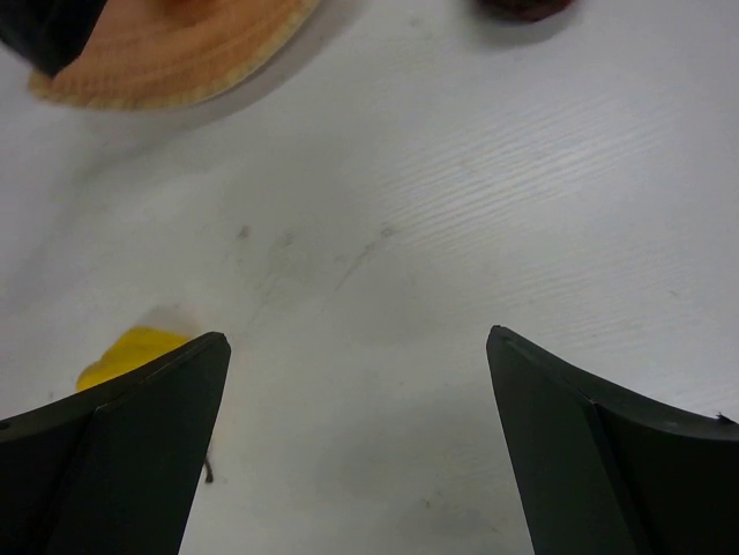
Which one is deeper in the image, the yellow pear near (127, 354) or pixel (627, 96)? the yellow pear near (127, 354)
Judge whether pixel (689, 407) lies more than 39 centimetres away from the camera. No.
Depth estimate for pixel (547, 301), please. Roughly 25.8 centimetres from the viewpoint.
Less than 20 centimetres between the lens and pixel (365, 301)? No.
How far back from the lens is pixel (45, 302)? 34.2 centimetres or so.
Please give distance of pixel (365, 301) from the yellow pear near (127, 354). About 15.7 centimetres, straight-line.
